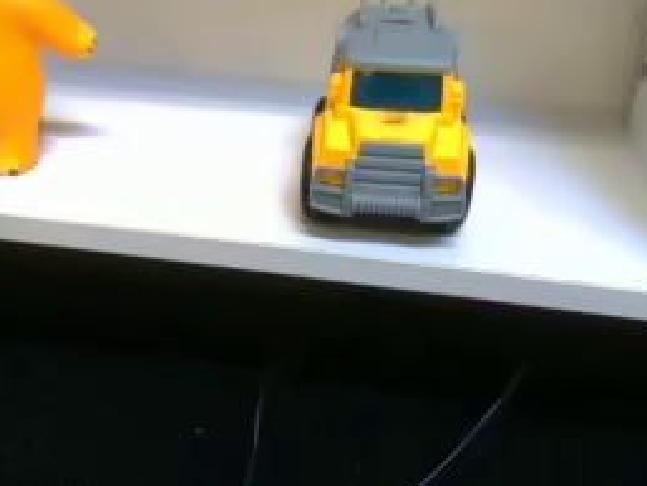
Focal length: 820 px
Question: What's the distance to the yellow toy truck from the camera position in mm? Return JSON.
Answer: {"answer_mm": 284}

Question: What's the minimum gripper opening that fits around the yellow toy truck in mm? Return JSON.
Answer: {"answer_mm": 53}

